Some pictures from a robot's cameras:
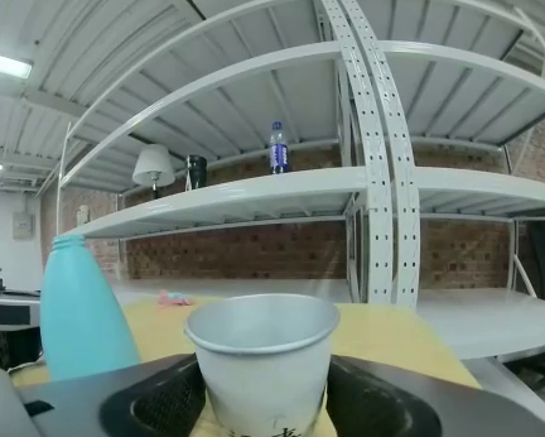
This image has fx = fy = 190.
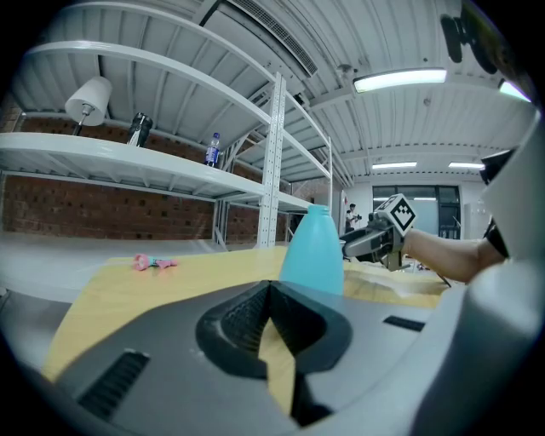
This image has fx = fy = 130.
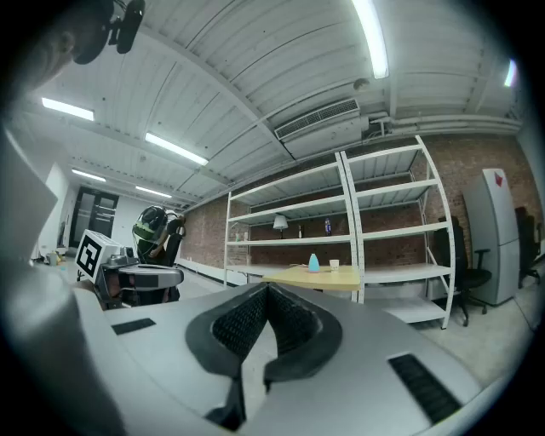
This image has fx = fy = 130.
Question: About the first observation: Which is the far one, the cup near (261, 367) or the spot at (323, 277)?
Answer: The farther one is the spot at (323, 277).

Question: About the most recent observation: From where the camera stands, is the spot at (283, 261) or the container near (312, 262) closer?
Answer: The container near (312, 262) is closer to the camera.

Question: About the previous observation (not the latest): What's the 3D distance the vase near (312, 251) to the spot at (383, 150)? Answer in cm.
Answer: Around 394.5 centimeters, point to point.

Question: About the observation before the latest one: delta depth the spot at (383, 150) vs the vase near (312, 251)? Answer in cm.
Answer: By about 227.3 centimeters.

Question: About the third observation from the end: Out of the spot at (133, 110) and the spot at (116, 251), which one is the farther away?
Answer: the spot at (116, 251)

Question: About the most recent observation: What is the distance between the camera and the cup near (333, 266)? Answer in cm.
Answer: The camera is 84.3 centimeters from the cup near (333, 266).

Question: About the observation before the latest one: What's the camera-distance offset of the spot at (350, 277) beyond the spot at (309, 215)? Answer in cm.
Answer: Just about 13.4 centimeters.

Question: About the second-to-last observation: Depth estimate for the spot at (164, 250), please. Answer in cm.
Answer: Maybe 59.2 centimeters.

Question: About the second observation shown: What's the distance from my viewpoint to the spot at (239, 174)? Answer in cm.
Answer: Estimated at 128.1 centimeters.

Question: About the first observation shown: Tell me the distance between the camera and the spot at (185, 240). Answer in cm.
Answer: 135.1 centimeters or so.

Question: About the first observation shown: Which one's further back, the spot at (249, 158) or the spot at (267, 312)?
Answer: The more distant is the spot at (249, 158).

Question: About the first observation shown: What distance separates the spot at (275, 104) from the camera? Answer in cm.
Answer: Somewhere near 78.9 centimeters.

